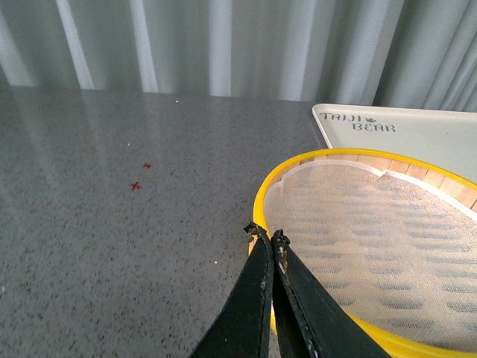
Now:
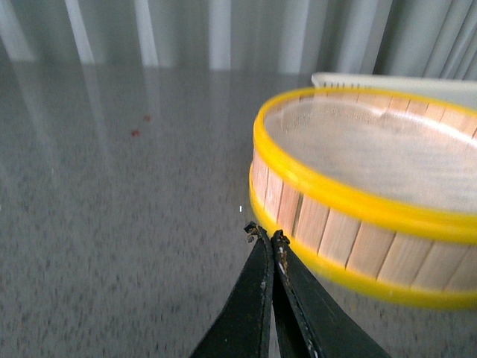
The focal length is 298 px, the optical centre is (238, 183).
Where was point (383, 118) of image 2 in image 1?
[383, 177]
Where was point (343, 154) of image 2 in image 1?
[342, 226]
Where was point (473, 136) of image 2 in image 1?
[471, 208]
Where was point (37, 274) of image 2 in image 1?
out of view
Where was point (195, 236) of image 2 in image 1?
[193, 325]
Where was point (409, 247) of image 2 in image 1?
out of view
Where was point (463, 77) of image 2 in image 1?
[462, 109]
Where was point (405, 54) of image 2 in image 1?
[405, 84]
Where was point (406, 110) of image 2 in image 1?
[406, 173]
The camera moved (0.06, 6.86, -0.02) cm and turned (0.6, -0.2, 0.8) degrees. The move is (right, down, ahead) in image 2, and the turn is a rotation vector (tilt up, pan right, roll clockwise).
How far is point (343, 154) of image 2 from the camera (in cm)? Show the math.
In image 1: (342, 226)
Lens distortion: small
Corrected for the turn = (342, 226) rotated by (-0.6, 0.2, -0.8) degrees = (344, 228)
Parallax in y = 228 − 154 = 74 px
Pixels from centre = 228 − 183 = 45 px
Depth = (focal length × move down − pixels from centre × move ahead) / parallax = (298 × 6.86 − 45 × (-0.02)) / 74 = (2044.28 − (-0.9)) / 74 = 2045.18 / 74 = 27.6 cm
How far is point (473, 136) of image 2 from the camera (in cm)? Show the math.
In image 1: (471, 208)
Lens distortion: small
Corrected for the turn = (471, 208) rotated by (-0.6, 0.2, -0.8) degrees = (473, 208)
Parallax in y = 208 − 136 = 72 px
Pixels from centre = 208 − 183 = 25 px
Depth = (focal length × move down − pixels from centre × move ahead) / parallax = (298 × 6.86 − 25 × (-0.02)) / 72 = (2044.28 − (-0.5)) / 72 = 2044.78 / 72 = 28.4 cm
